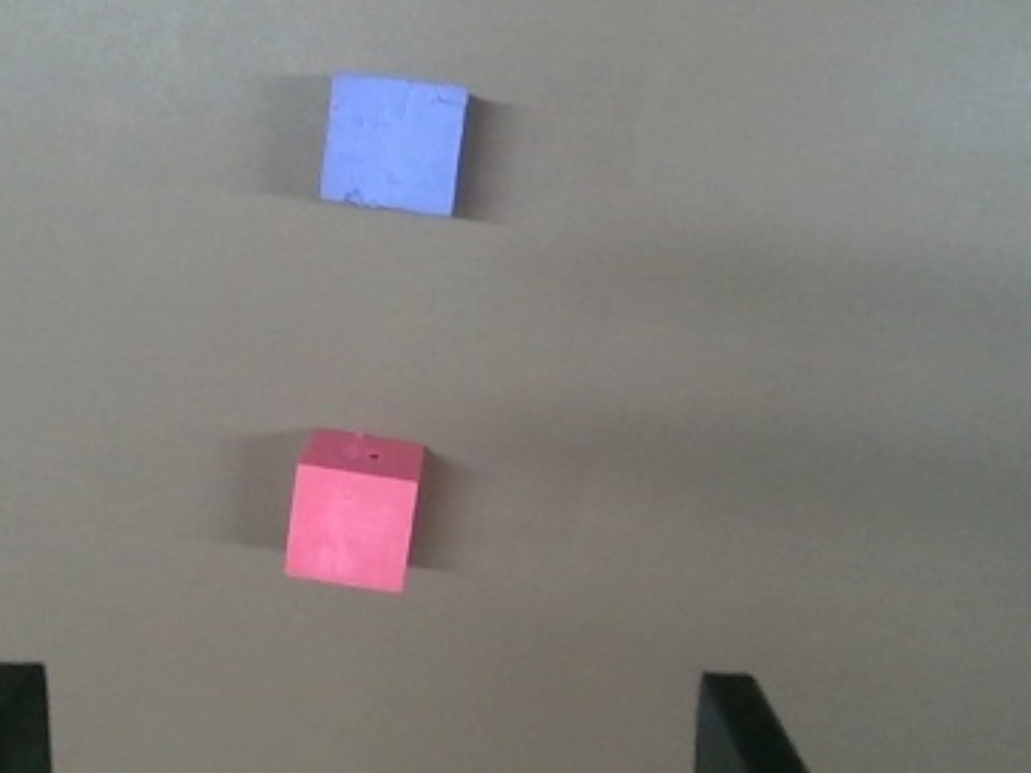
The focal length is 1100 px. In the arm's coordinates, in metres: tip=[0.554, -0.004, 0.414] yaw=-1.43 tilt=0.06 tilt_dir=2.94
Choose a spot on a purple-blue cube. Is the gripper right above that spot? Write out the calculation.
Purple-blue cube: at (393, 129)
Spot straight below the gripper: (440, 322)
Gap right in the picture ≈ -0.017 m
Gap up in the picture ≈ 0.098 m
Picture right, in the arm's axes = (cos(yaw), sin(yaw)) = (cos(-1.43), sin(-1.43)) = (0.140, -0.990)
Picture up, in the arm's axes = (-sin(yaw), cos(yaw)) = (0.990, 0.140)
Move = gap right × picture right + gap up × picture up = -0.017 × (0.140, -0.990) + 0.098 × (0.990, 0.140) = (0.095, 0.031) m
New position = tip + move = (0.554, -0.004) + (0.095, 0.031) = (0.649, 0.027) m
Distance to move = √(0.095² + 0.031²) = 0.100 m
Lined up (within 0.02 m)? 0.100 ≥ 0.02, so no
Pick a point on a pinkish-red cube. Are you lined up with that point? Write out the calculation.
Pinkish-red cube: at (356, 478)
Spot straight below the gripper: (440, 322)
Gap right in the picture ≈ -0.041 m
Gap up in the picture ≈ -0.068 m
Picture right, in the arm's axes = (cos(yaw), sin(yaw)) = (cos(-1.43), sin(-1.43)) = (0.140, -0.990)
Picture up, in the arm's axes = (-sin(yaw), cos(yaw)) = (0.990, 0.140)
Move = gap right × picture right + gap up × picture up = -0.041 × (0.140, -0.990) + (-0.068) × (0.990, 0.140) = (-0.073, 0.031) m
New position = tip + move = (0.554, -0.004) + (-0.073, 0.031) = (0.481, 0.027) m
Distance to move = √((-0.073)² + 0.031²) = 0.079 m
Lined up (within 0.02 m)? 0.079 ≥ 0.02, so no
